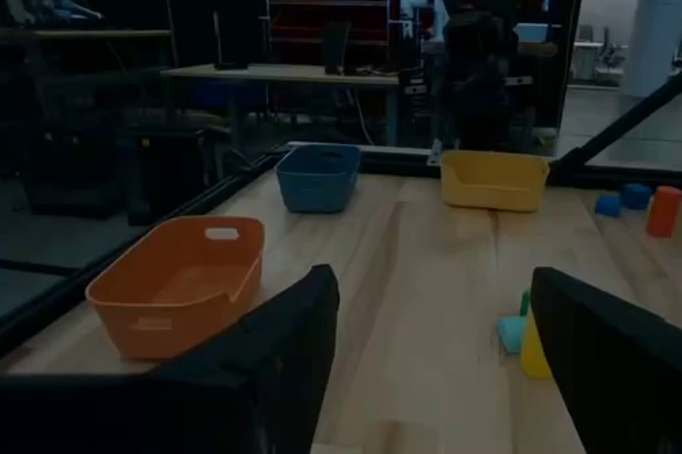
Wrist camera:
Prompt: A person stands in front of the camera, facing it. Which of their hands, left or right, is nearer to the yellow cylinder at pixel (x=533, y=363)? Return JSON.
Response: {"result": "left"}

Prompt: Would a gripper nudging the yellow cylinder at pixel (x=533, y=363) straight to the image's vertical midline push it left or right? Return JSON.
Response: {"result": "left"}

